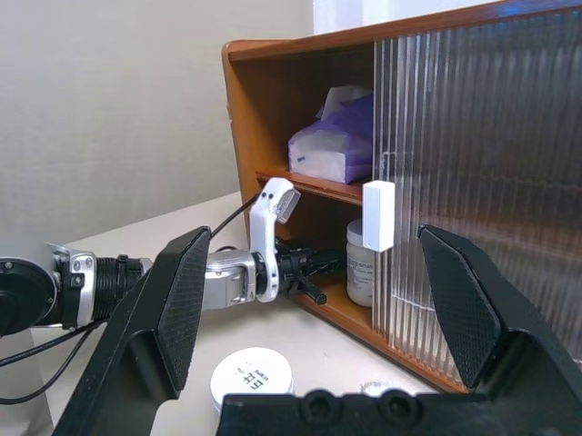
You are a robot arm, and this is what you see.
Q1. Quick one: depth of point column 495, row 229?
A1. 0.237 meters

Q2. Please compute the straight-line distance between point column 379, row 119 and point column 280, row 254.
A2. 0.170 meters

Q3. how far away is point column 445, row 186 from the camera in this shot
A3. 0.253 meters

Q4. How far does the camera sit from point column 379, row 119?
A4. 0.275 meters

